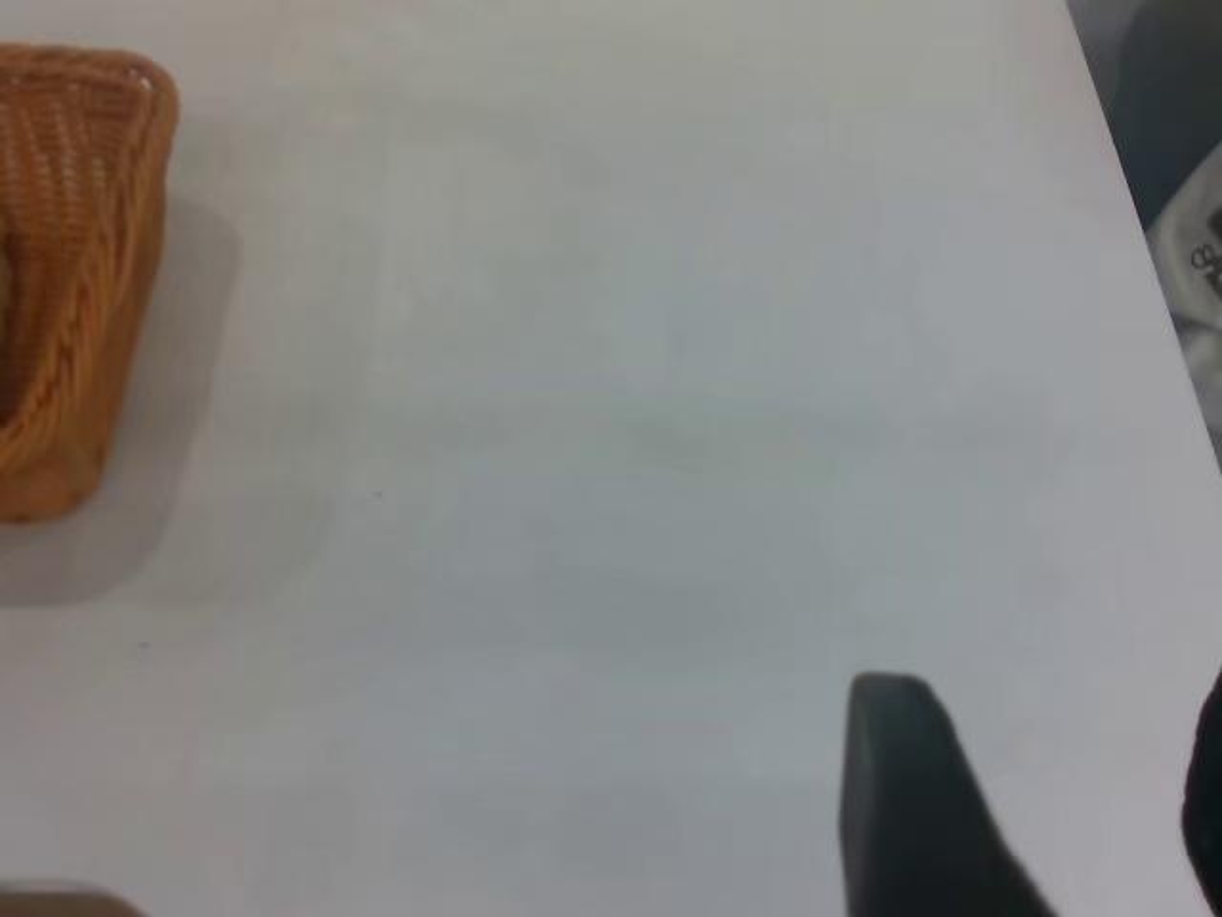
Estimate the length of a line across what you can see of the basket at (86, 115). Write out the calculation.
Actual size ≈ 17.9 cm
Edges: (88, 52), (88, 493)
Size in the image = 493 - 52 = 441 px
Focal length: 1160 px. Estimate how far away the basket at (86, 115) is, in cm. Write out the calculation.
Depth = focal length × actual size / size in the image = 1160 × 17.9 / 441 = 47.1 cm
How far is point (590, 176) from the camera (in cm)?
57.4
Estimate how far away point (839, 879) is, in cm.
41.3
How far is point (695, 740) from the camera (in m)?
0.435
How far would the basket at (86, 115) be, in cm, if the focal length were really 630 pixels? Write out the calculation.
Depth = focal length × actual size / size in the image = 630 × 17.9 / 441 = 25.6 cm
